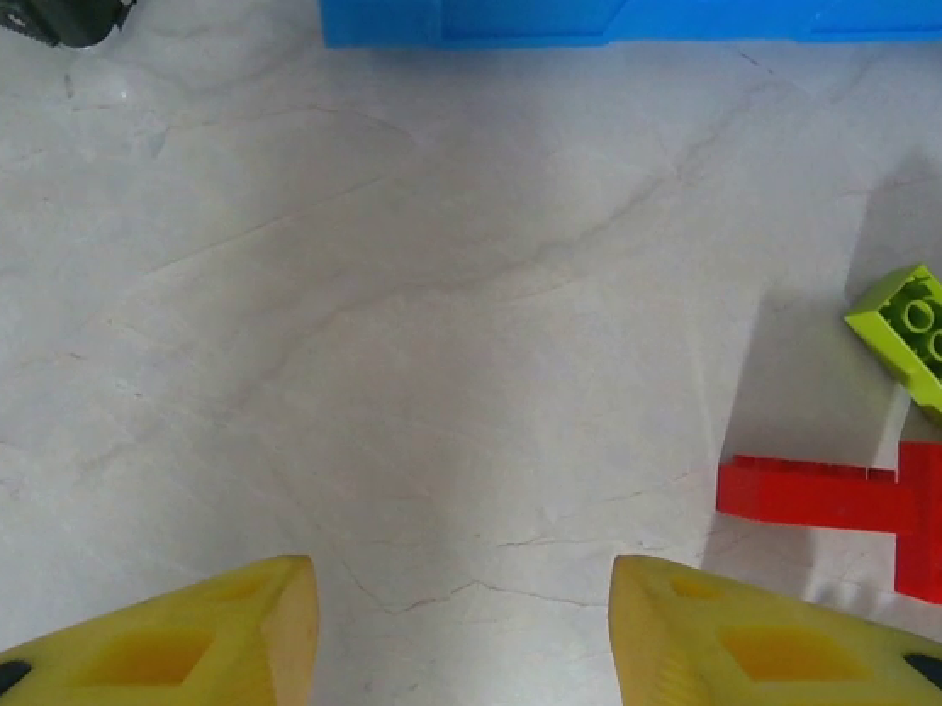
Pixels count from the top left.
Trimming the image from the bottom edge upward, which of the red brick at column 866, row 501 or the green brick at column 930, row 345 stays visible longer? The green brick
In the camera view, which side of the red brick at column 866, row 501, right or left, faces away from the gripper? Right
